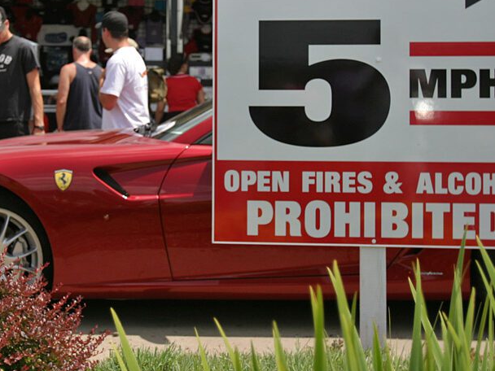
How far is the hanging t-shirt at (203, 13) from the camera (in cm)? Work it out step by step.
Opposite edges: (200, 0), (200, 23)
Real size ≈ 31.3 cm
Size in the image = 23 - 0 = 23 px
Focal length ≈ 790 px
Depth = focal length · real size / size in the image = 790 · 31.3 / 23 = 1075.1 cm
